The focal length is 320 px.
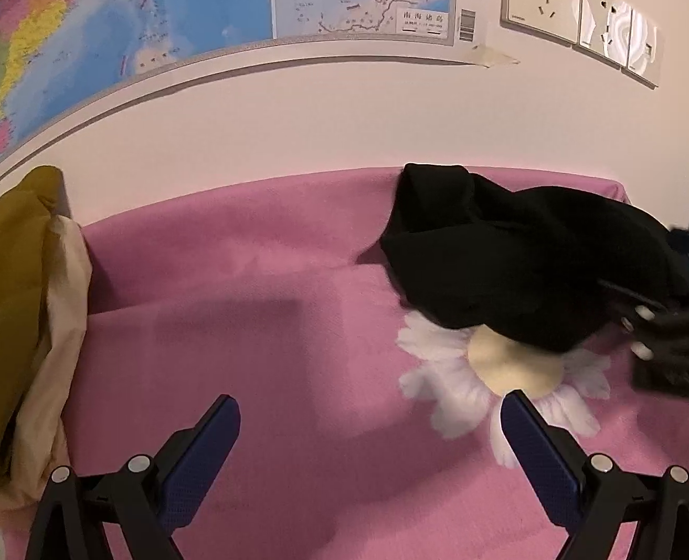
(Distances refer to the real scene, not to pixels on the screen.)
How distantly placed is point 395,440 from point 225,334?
0.350 ft

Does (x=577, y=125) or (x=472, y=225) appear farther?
(x=577, y=125)

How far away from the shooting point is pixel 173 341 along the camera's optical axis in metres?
0.171

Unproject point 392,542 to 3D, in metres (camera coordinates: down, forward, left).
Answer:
(0.100, 0.093, -0.016)

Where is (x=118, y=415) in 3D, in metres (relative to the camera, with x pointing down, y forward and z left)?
(0.071, 0.136, 0.127)

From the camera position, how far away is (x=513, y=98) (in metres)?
0.224

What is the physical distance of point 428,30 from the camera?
0.183 metres

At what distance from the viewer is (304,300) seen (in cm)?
18.5

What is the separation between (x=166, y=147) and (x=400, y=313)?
0.216 meters

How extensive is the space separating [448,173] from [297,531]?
0.219m

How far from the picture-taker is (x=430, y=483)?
110 mm

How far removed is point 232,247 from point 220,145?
0.083 m

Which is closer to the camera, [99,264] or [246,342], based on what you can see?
[246,342]

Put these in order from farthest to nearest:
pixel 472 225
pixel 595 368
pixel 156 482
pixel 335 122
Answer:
pixel 335 122 > pixel 472 225 > pixel 595 368 > pixel 156 482

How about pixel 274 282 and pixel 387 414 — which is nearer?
pixel 387 414

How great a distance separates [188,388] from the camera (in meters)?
0.148

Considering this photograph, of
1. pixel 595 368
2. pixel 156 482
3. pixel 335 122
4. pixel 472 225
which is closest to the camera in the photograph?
pixel 156 482

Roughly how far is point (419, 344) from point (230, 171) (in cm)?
19.3

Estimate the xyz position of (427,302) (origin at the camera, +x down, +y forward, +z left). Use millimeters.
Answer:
(12, 171, -45)

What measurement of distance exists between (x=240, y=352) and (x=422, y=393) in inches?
3.73

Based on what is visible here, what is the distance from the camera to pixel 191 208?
235 millimetres

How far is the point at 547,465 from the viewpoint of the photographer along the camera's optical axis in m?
0.066

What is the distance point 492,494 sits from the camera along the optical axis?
0.102m
